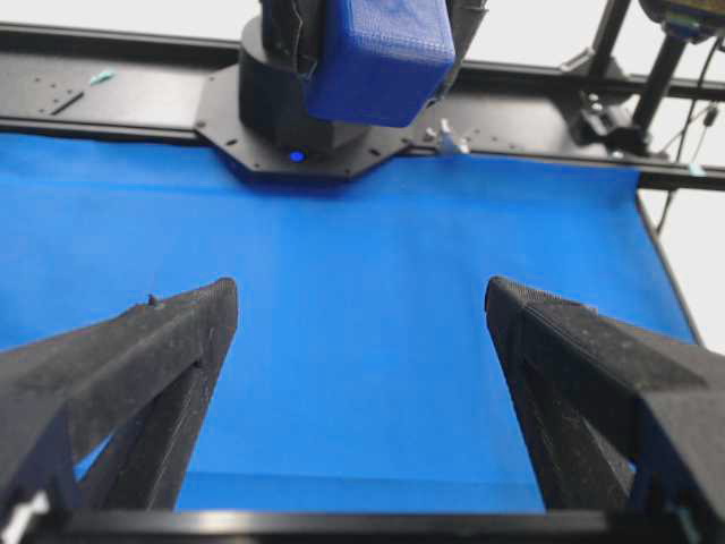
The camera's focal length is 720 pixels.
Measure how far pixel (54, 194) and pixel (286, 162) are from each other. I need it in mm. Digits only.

194

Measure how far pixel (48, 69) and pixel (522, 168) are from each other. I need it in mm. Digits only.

481

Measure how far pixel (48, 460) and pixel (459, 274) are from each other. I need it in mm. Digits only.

506

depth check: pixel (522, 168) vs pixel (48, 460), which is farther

pixel (522, 168)

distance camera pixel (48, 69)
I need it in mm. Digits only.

728

